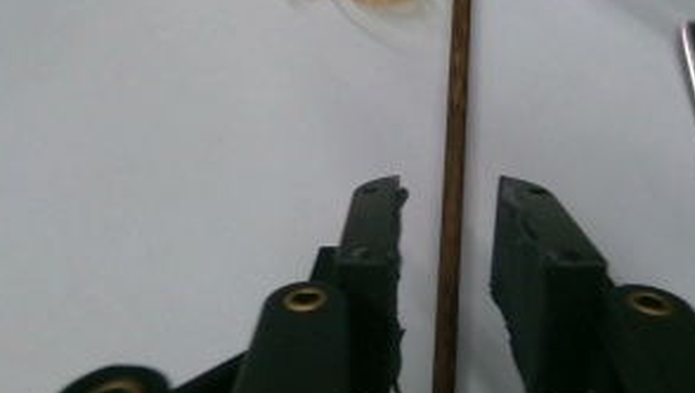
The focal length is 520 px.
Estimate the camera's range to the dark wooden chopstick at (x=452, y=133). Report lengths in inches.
6.0 in
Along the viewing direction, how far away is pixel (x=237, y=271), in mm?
146 mm
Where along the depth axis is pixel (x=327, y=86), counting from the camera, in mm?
169 mm
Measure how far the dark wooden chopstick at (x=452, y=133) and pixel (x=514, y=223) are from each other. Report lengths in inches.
2.8 in
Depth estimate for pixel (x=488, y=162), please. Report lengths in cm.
14.7 cm
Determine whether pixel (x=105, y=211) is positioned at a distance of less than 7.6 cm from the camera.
no
